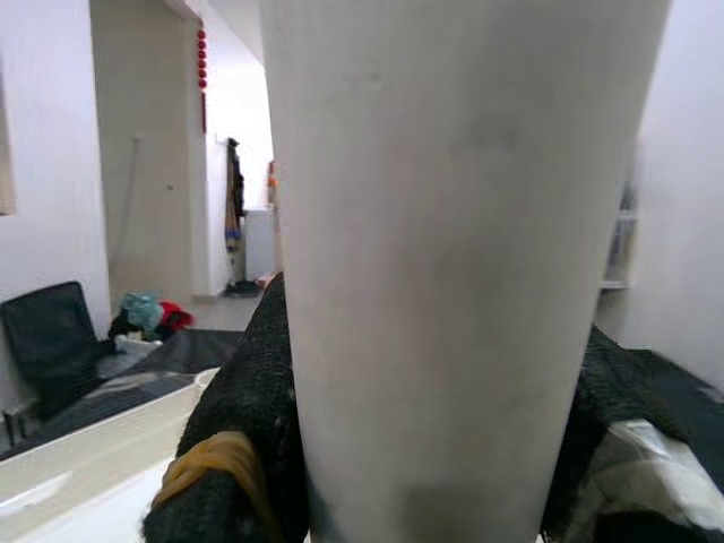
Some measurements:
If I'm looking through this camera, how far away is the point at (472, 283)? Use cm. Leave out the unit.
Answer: 5.4
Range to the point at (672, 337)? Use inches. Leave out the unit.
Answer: 30.4
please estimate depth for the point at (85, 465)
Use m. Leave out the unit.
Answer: 0.381
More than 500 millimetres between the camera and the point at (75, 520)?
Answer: no
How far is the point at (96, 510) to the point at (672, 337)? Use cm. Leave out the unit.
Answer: 84.1
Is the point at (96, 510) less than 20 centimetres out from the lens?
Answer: no
